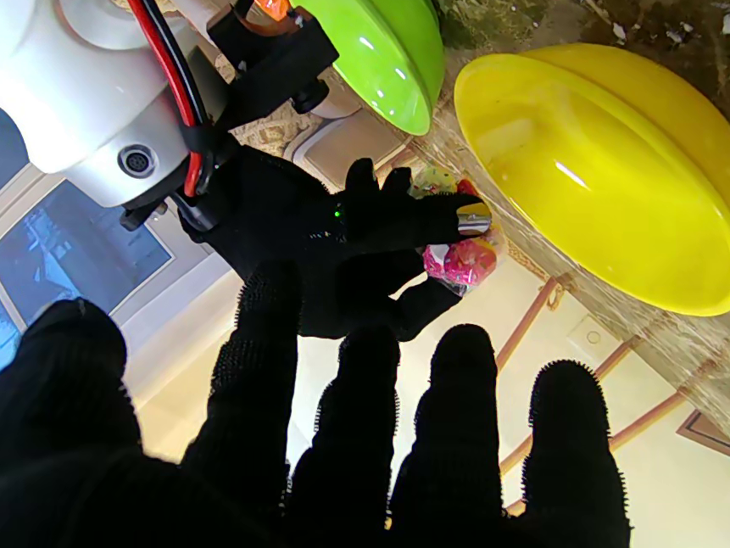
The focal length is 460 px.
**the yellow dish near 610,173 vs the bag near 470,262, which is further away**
the yellow dish

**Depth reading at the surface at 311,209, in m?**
0.186 m

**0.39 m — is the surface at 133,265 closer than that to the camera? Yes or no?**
no

